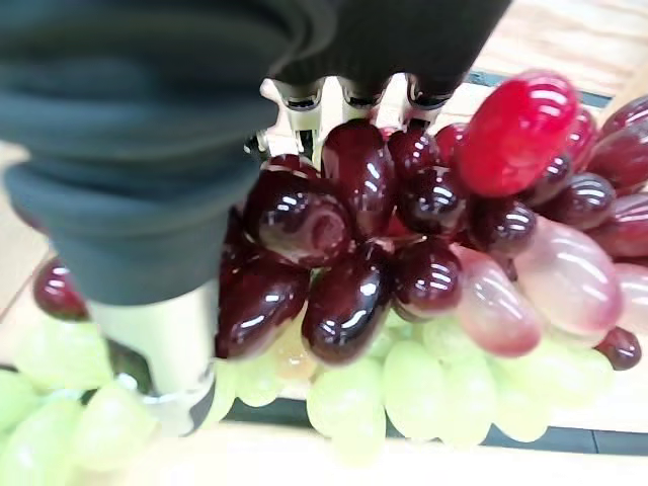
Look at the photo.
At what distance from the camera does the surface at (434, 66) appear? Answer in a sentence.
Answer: I'd estimate 0.072 meters.
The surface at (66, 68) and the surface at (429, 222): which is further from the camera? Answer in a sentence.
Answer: That's the surface at (429, 222).
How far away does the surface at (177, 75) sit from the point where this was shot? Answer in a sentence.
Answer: I'd say 0.039 meters.
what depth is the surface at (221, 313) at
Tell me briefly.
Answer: 0.077 meters.
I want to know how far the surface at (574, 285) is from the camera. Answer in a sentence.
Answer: That's 0.081 meters.
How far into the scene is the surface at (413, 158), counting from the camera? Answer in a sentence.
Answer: It's 0.093 meters away.
